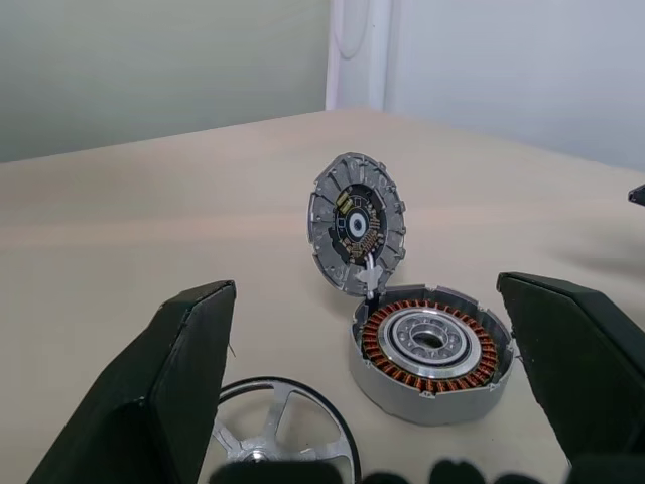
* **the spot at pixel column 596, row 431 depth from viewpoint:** 68 mm
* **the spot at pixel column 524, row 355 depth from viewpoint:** 93 mm
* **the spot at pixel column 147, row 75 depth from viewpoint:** 839 mm
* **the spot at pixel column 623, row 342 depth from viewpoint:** 64 mm
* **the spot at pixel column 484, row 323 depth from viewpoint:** 240 mm
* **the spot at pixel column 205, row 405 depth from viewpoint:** 79 mm
